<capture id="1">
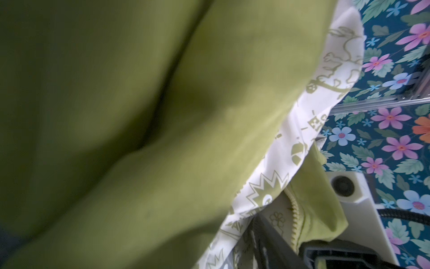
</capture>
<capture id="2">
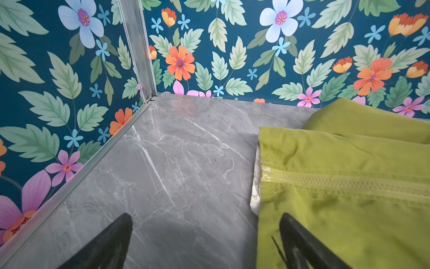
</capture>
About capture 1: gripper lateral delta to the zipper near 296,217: right 7.2 centimeters
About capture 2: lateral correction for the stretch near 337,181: right
